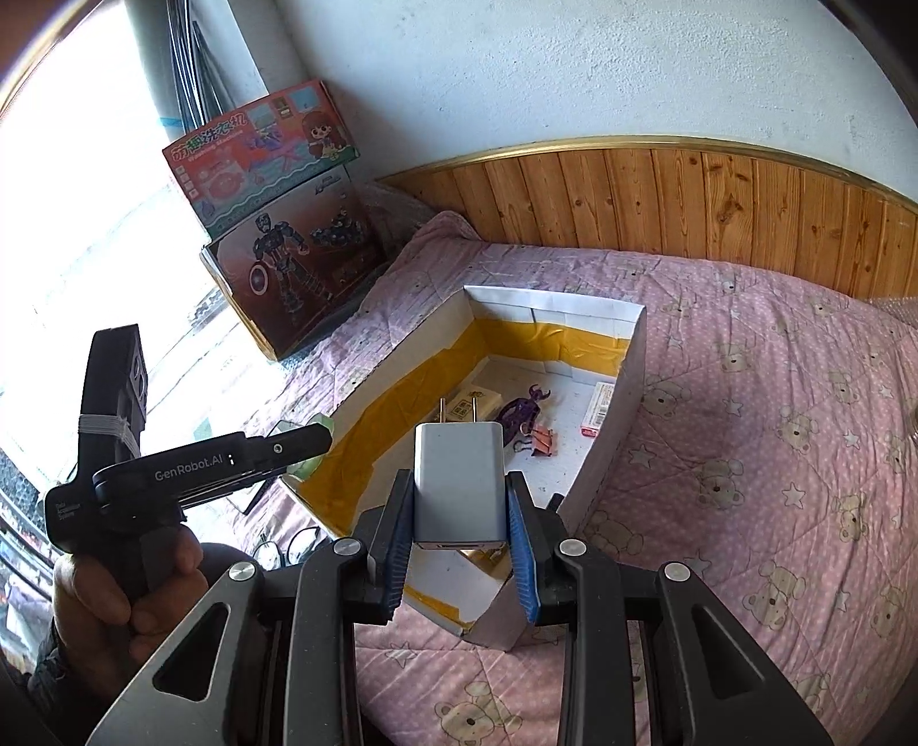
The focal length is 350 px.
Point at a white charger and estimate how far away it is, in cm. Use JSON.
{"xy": [460, 498], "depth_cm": 11.0}
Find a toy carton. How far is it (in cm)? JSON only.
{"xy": [294, 260], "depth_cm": 74.5}
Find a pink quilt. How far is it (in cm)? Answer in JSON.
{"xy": [757, 395], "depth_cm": 30.0}
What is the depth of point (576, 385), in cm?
41.1
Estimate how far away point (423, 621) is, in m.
0.267
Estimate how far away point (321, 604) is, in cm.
6.0
